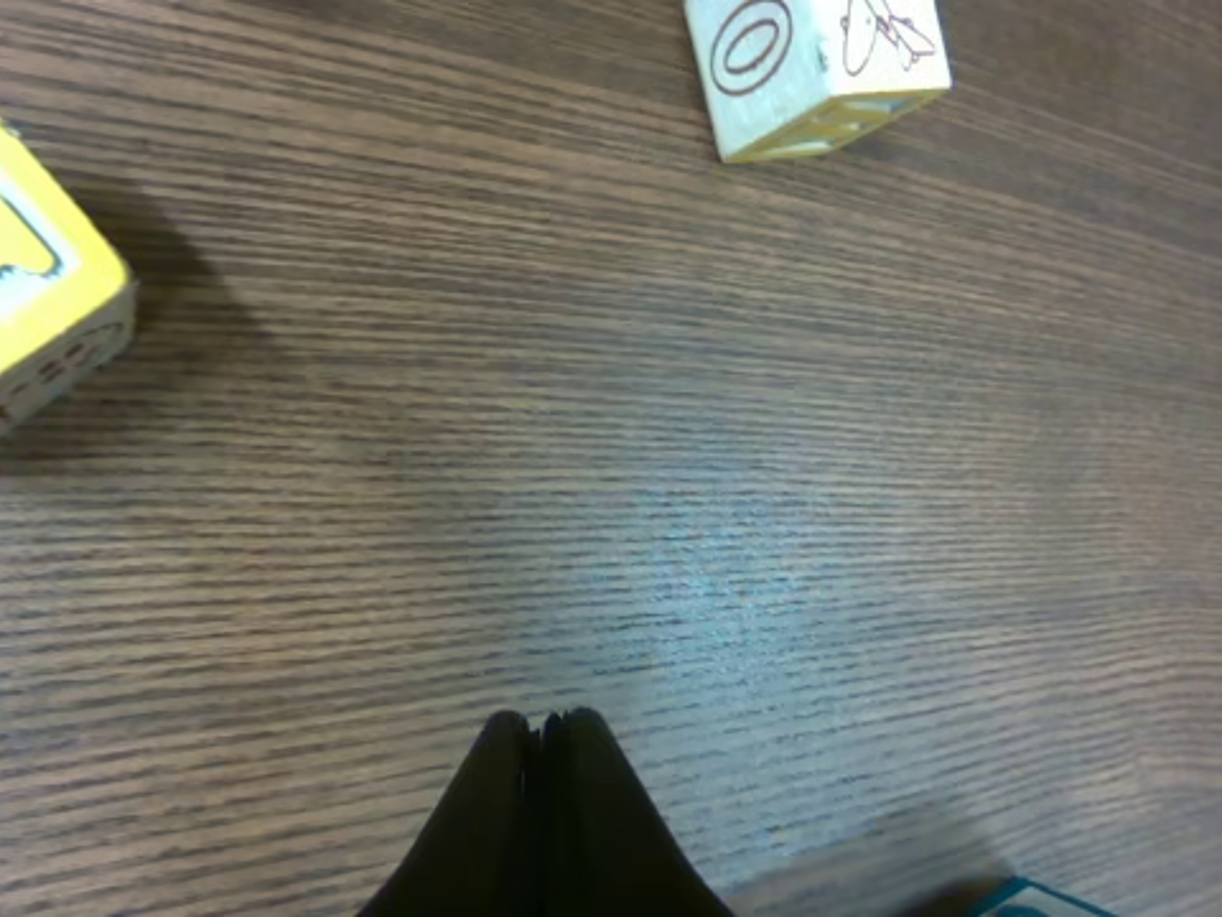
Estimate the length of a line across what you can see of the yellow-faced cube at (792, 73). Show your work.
True size ≈ 4.1 cm
Edges: (703, 82), (946, 58)
Apparent size = sqrt((946 - 703)^2 + (82 - 58)^2) = 244 px
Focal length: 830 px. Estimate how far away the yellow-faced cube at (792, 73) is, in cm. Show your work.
Distance = focal length * true size / apparent size = 830 * 4.1 / 244 = 13.9 cm
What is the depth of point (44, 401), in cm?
10.0
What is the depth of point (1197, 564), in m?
0.224
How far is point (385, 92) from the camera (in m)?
0.127
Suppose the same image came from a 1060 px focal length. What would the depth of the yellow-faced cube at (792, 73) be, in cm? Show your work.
Distance = focal length * true size / apparent size = 1060 * 4.1 / 244 = 17.8 cm
